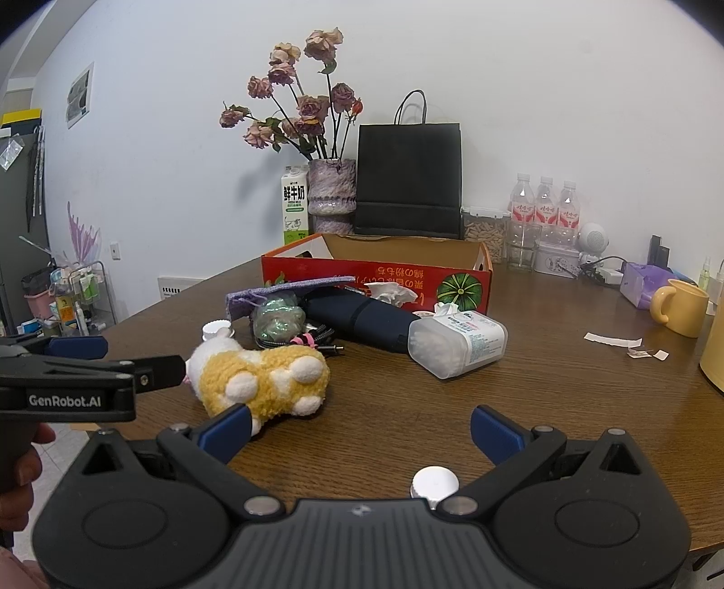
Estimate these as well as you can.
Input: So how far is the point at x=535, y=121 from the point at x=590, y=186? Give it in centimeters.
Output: approx. 22.1 cm
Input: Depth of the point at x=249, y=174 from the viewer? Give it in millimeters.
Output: approx. 993 mm
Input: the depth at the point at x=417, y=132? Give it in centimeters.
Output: approx. 69.1 cm
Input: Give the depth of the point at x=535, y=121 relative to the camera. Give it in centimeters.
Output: approx. 66.2 cm
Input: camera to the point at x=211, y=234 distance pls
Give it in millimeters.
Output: approx. 1136 mm
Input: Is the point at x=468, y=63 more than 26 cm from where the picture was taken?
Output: yes
